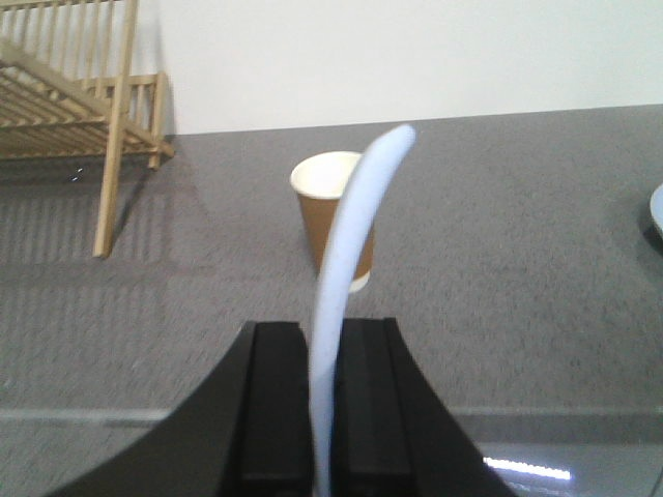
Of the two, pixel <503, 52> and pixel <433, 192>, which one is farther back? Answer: pixel <503, 52>
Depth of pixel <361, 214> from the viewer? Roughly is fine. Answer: 4 in
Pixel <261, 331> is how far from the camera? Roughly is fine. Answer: 4 in
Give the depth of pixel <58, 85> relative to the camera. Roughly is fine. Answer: 23 in
